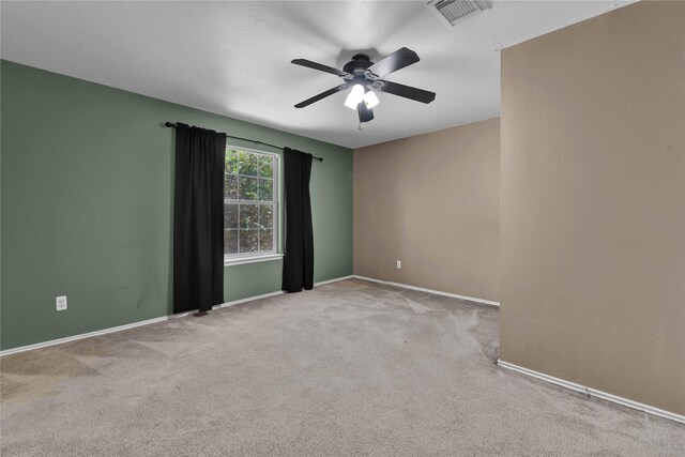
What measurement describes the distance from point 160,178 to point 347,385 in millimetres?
2899

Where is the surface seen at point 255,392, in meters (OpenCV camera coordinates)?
(-0.57, 1.07, 1.95)

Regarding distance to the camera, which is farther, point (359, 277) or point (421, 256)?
point (359, 277)

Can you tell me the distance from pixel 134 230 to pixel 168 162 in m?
0.83

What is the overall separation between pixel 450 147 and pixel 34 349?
5.03 meters

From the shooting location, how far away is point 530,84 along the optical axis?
215 centimetres

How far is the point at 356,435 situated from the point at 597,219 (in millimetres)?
1934

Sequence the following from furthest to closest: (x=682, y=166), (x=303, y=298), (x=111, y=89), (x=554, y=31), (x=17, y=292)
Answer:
(x=303, y=298)
(x=111, y=89)
(x=17, y=292)
(x=554, y=31)
(x=682, y=166)

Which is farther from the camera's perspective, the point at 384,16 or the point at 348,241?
the point at 348,241

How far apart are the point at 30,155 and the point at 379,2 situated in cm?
307

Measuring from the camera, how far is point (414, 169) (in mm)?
4699

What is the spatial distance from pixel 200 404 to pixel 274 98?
2873mm

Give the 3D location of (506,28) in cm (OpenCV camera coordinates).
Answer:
(112, -137, 204)

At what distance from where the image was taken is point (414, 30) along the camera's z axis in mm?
2062

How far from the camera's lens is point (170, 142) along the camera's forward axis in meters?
3.36

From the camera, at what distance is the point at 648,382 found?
1738 mm

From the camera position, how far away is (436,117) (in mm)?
3818

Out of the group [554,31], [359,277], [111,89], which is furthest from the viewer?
[359,277]

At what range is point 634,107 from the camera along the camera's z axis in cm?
177

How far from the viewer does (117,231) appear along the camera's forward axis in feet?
9.87

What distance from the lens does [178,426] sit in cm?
162

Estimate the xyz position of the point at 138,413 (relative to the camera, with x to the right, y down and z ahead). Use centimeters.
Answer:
(-118, 107, 172)
